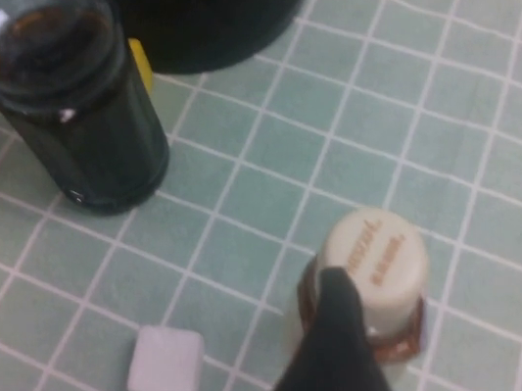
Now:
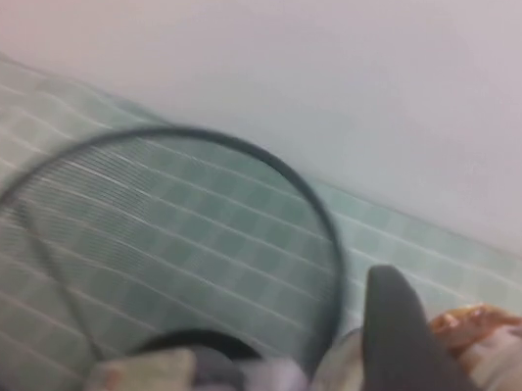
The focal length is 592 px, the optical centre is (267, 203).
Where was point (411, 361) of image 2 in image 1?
on the gripper
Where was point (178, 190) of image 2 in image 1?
out of view
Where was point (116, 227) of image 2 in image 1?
out of view
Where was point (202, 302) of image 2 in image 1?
out of view
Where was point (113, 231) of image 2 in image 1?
out of view
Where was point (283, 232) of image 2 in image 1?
out of view
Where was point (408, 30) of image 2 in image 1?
out of view
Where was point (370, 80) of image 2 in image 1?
out of view
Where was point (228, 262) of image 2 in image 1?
out of view
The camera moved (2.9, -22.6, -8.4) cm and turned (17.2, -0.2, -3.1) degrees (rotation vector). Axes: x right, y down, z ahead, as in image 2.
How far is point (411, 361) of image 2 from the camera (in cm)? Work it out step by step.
In image 1: it moves with the camera, so can't triangulate
Estimated depth ≈ 8.1 cm
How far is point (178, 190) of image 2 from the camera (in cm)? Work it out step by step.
In image 1: out of view, so can't triangulate
Estimated depth ≈ 73.9 cm
